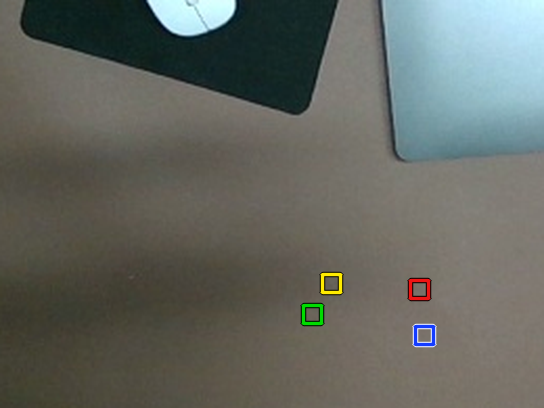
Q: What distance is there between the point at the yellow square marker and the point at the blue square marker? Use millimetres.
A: 78 mm.
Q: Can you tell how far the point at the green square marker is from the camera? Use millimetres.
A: 603 mm.
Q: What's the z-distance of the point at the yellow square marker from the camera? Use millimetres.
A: 594 mm.
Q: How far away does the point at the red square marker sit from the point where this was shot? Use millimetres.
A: 583 mm.
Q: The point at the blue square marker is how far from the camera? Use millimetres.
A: 592 mm.
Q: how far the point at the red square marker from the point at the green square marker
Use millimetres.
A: 80 mm.
